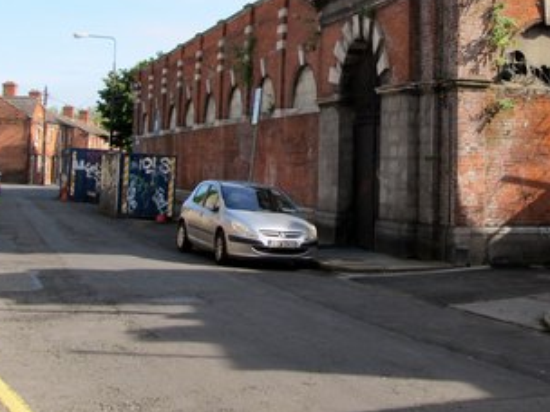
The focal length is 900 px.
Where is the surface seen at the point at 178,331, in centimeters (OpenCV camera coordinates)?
(-105, 136, 1018)

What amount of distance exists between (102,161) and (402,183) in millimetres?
22685

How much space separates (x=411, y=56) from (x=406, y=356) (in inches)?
438

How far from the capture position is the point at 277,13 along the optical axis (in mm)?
29197

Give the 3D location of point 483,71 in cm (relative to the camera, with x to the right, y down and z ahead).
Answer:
(424, -272, 1785)

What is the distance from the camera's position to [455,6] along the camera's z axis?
17775mm

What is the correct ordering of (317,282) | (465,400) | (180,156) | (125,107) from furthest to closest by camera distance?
1. (125,107)
2. (180,156)
3. (317,282)
4. (465,400)

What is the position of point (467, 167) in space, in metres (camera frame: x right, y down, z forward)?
(3.89, -0.78, 17.95)

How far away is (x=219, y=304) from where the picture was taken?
12.3 metres

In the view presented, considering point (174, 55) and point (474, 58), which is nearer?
point (474, 58)

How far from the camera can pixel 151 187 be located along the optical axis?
33371 mm

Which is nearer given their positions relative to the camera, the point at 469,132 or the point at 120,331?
the point at 120,331

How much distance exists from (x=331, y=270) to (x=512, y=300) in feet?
15.9

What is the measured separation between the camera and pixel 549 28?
61.2ft

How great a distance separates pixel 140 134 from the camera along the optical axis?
55758mm

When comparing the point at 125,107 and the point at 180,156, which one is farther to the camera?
the point at 125,107

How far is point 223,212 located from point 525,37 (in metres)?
7.32

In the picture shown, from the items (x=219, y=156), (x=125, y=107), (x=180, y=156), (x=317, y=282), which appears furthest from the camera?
(x=125, y=107)

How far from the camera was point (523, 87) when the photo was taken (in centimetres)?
1825

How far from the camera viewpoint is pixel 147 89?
53641 millimetres

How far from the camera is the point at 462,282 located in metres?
15.7

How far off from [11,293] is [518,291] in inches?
305

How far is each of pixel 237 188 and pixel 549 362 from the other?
10634mm
